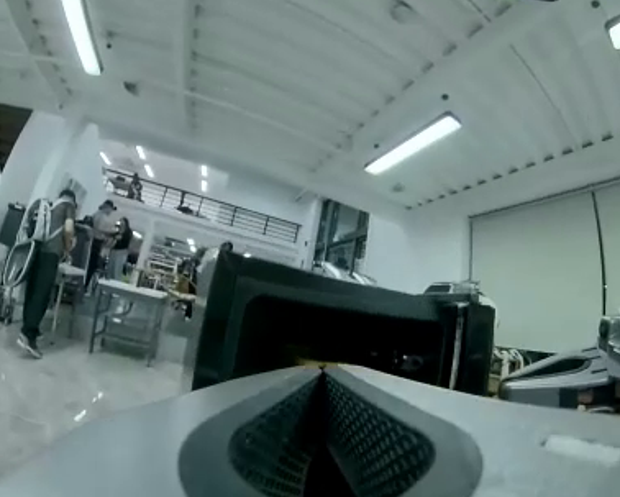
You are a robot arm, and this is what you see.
What distance separates the point at (379, 77) from the camera, in metres?
Somewhere near 1.77 m.
What distance separates the point at (276, 122) from the camera, in metres?
Somewhere near 2.57 m.
What distance separates the point at (340, 9) from the camera, in metres?
Somewhere near 1.25 m.
What distance separates the point at (448, 194) from the camera, in metres?
Somewhere near 3.43 m.
What distance separates the point at (394, 368) from the camera, in metres?
Somewhere near 0.38 m.
